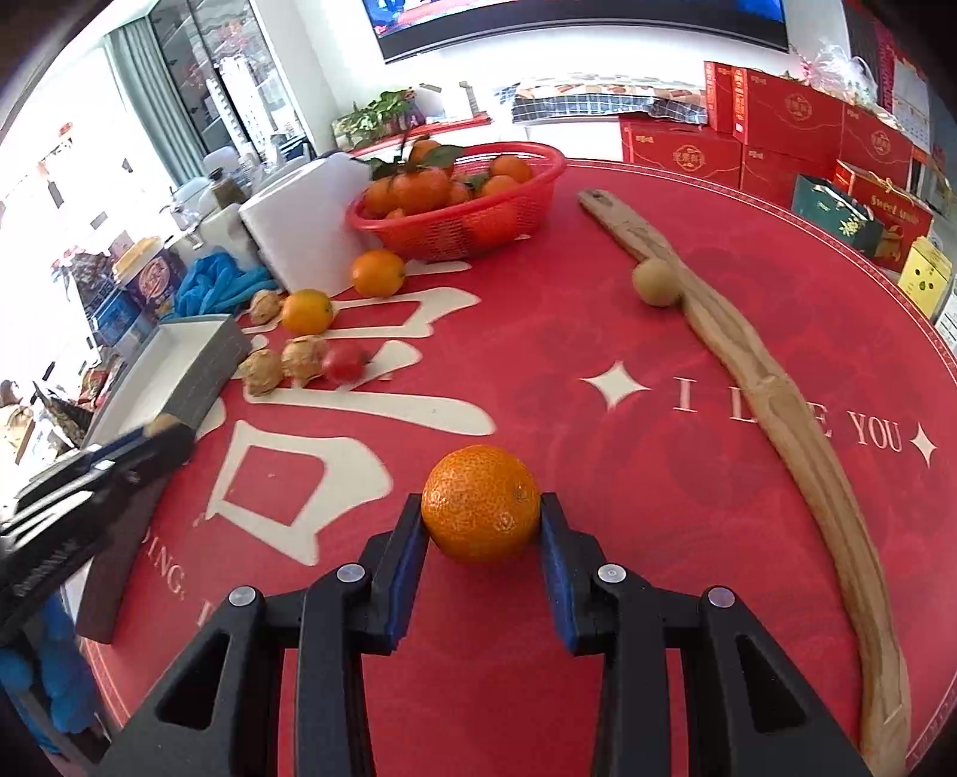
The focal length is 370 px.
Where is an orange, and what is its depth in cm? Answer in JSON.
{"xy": [479, 495], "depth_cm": 9.7}
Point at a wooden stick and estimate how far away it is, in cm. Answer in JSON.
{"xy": [779, 408], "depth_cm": 11.6}
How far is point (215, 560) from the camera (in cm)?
14.5
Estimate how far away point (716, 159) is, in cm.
81.3
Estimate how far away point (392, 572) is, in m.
0.077
